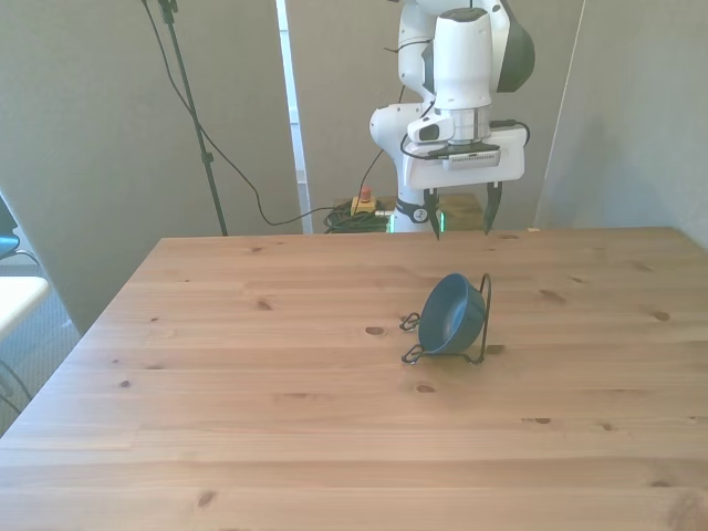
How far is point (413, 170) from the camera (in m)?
0.70
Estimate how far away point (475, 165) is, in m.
0.70
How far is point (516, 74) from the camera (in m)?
0.69
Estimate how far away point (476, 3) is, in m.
0.77
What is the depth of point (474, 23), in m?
0.59
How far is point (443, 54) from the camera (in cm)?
61.7
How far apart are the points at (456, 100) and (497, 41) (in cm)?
13.7
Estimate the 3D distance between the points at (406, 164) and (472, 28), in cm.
20.7
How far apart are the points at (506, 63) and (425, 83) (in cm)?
12.8
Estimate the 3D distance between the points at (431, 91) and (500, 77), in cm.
11.2
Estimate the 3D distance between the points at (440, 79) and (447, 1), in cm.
26.8
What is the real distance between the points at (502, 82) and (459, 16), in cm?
14.9
